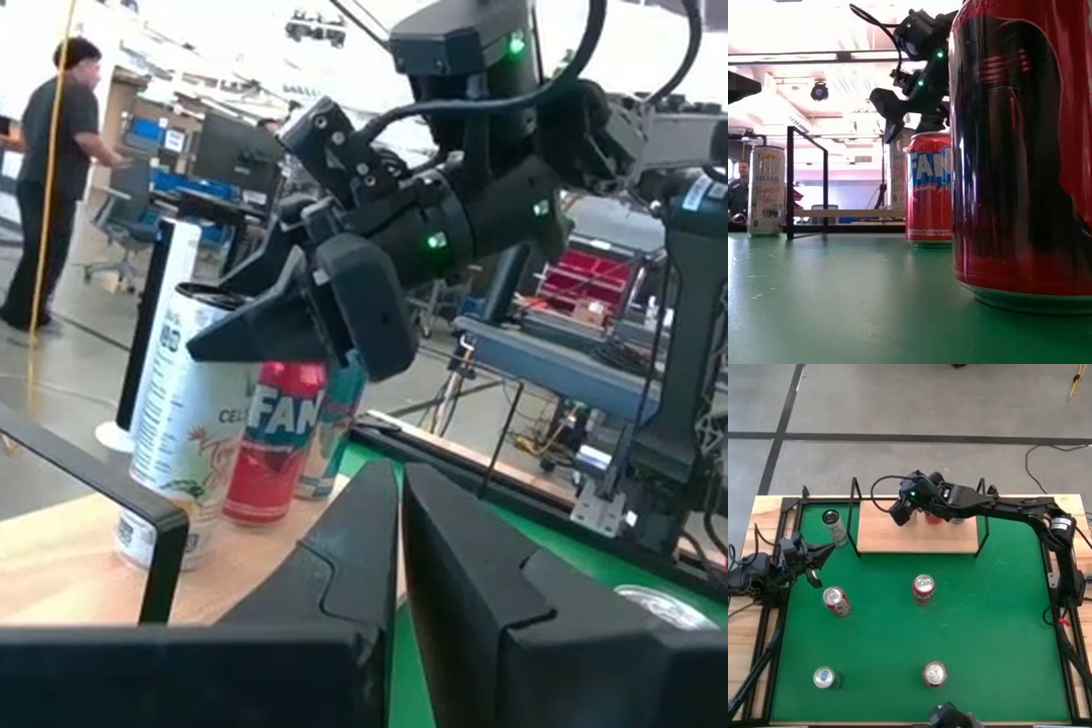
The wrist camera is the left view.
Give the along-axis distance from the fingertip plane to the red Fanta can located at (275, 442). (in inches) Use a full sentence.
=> The remaining forward travel before the fingers are even with the red Fanta can located at (275, 442) is 11.1 inches.
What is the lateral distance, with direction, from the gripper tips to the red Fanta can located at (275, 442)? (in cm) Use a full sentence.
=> Measured sideways from the fingers, the position of the red Fanta can located at (275, 442) is 5.2 centimetres to the left.
